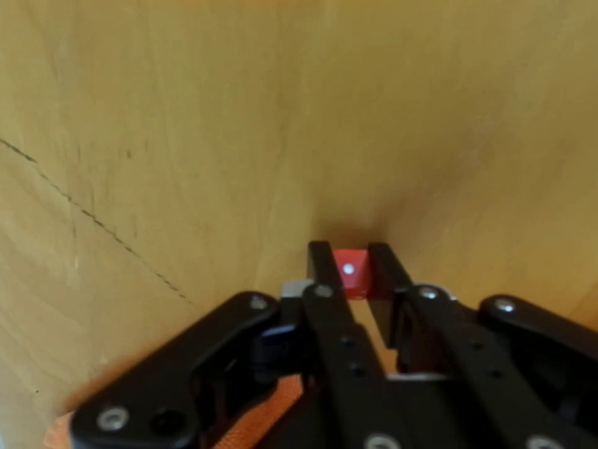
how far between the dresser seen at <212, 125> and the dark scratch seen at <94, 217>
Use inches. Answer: It's about 3in.
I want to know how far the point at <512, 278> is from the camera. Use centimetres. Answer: The depth is 18cm.
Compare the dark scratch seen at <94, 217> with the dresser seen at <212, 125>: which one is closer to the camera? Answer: That would be the dresser.
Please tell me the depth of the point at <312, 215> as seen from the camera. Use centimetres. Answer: Close to 17cm.
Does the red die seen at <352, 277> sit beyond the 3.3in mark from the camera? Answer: yes
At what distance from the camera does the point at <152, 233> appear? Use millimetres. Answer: Close to 184mm.
